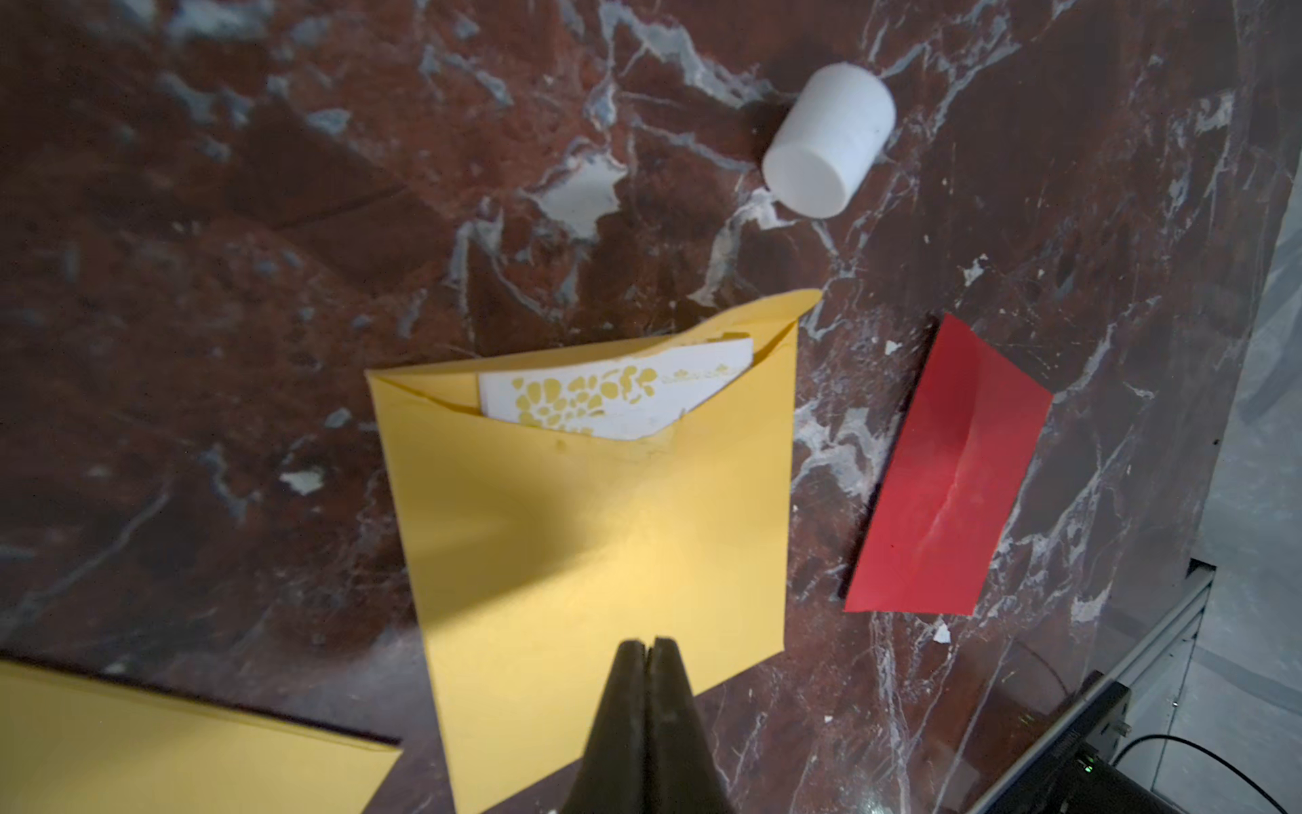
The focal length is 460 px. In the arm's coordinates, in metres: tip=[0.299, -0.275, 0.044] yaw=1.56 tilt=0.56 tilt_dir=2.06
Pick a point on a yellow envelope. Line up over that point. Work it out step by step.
Yellow envelope: pixel (196, 770)
Spot straight below the gripper: (596, 590)
Gap right in the image: about -0.081 m
Gap up in the image: about -0.013 m
Image right, in the arm's axes = (cos(yaw), sin(yaw)) = (cos(1.56), sin(1.56)) = (0.011, 1.000)
Image up, in the arm's axes = (-sin(yaw), cos(yaw)) = (-1.000, 0.011)
Move = gap right * image right + gap up * image up = -0.081 * (0.011, 1.000) + (-0.013) * (-1.000, 0.011) = (0.012, -0.081) m
New position = tip + move = (0.299, -0.275) + (0.012, -0.081) = (0.311, -0.356) m
Distance to move = sqrt(0.012^2 + (-0.081)^2) = 0.082 m
Already lined up (within 0.02 m)? 0.082 >= 0.02, so no
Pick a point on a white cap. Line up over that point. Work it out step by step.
White cap: pixel (838, 125)
Spot straight below the gripper: (596, 590)
Gap right in the image: about 0.054 m
Gap up in the image: about 0.106 m
Image right, in the arm's axes = (cos(yaw), sin(yaw)) = (cos(1.56), sin(1.56)) = (0.011, 1.000)
Image up, in the arm's axes = (-sin(yaw), cos(yaw)) = (-1.000, 0.011)
Move = gap right * image right + gap up * image up = 0.054 * (0.011, 1.000) + 0.106 * (-1.000, 0.011) = (-0.105, 0.055) m
New position = tip + move = (0.299, -0.275) + (-0.105, 0.055) = (0.194, -0.220) m
Distance to move = sqrt((-0.105)^2 + 0.055^2) = 0.119 m
Already lined up (within 0.02 m)? 0.119 >= 0.02, so no
